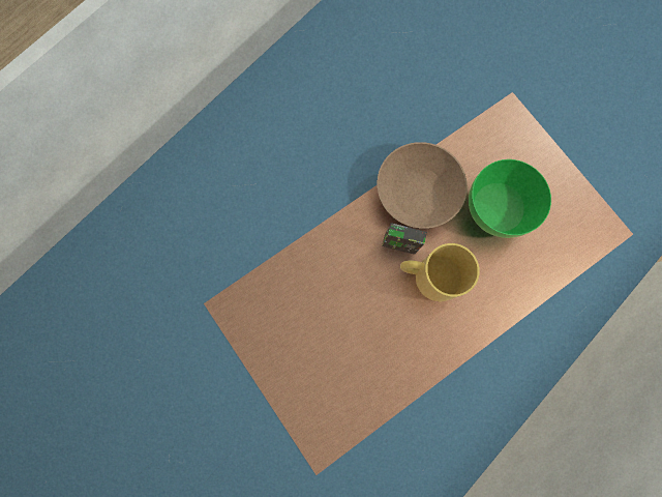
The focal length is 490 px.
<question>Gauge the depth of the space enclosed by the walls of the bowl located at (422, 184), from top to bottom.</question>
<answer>3.2 cm</answer>
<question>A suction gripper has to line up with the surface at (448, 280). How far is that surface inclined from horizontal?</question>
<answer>0 degrees</answer>
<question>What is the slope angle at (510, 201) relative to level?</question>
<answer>0 degrees</answer>
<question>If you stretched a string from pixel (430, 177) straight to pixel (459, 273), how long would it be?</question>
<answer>15.1 cm</answer>
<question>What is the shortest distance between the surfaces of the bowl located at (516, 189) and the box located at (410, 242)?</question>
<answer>7.9 cm</answer>
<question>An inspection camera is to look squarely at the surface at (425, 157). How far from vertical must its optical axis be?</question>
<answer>48 degrees</answer>
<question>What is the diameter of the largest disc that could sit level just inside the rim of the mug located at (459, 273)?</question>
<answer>6.6 cm</answer>
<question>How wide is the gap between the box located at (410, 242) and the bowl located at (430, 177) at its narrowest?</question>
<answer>1.1 cm</answer>
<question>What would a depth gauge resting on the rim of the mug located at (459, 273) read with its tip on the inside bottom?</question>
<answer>7.6 cm</answer>
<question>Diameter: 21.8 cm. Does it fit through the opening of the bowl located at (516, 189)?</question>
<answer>no</answer>
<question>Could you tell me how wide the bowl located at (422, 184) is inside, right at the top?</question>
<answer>12.5 cm</answer>
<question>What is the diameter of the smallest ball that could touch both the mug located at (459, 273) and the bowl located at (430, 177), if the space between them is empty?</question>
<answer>3.3 cm</answer>
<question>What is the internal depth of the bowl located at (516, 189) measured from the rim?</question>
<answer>5.2 cm</answer>
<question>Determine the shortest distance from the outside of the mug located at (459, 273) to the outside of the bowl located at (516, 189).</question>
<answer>5.0 cm</answer>
